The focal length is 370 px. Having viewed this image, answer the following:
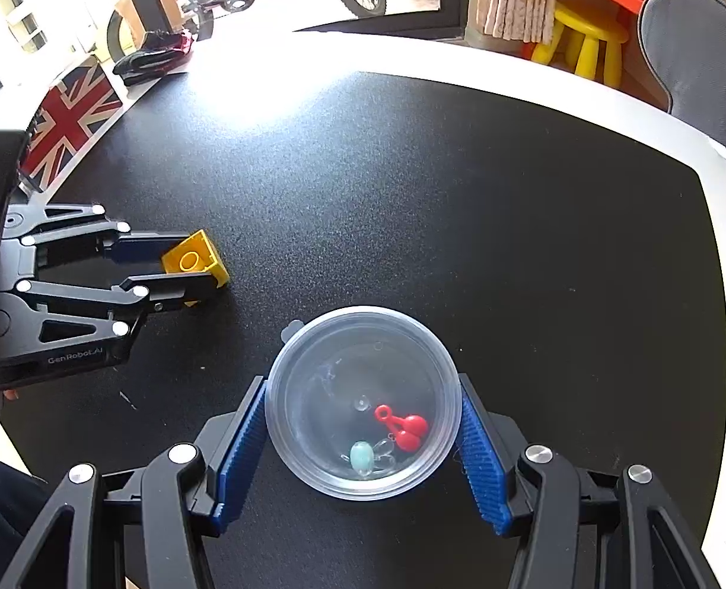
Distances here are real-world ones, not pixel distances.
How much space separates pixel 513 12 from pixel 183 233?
1.208 meters

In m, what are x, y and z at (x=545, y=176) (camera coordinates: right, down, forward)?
(0.129, -0.083, 0.225)

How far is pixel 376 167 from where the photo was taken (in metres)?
0.241

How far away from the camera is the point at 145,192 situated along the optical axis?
0.263 meters

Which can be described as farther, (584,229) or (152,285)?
(584,229)

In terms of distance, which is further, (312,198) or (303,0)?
(303,0)

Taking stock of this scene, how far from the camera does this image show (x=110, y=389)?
0.606 feet

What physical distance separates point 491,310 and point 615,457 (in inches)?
4.20

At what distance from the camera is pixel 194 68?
374 millimetres

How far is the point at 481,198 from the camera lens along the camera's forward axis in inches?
8.67

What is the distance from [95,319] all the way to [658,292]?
1.012ft

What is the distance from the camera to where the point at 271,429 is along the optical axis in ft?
0.342

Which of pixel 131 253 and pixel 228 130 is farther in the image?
pixel 228 130

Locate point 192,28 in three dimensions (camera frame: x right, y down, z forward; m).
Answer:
(-0.694, -1.093, 1.082)

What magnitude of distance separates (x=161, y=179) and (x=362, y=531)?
0.296m

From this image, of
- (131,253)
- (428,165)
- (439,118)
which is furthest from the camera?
(439,118)

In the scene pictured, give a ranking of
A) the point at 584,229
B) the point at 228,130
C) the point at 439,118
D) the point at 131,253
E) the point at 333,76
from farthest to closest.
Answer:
the point at 333,76, the point at 228,130, the point at 439,118, the point at 584,229, the point at 131,253

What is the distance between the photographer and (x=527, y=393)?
0.163 metres

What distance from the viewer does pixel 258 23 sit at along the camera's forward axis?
1.157 m

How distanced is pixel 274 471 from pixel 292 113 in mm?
274

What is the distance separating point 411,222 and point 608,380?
0.147 m

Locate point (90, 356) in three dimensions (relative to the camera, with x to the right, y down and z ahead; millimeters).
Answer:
(-113, 26, 119)

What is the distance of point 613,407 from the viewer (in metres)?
0.152
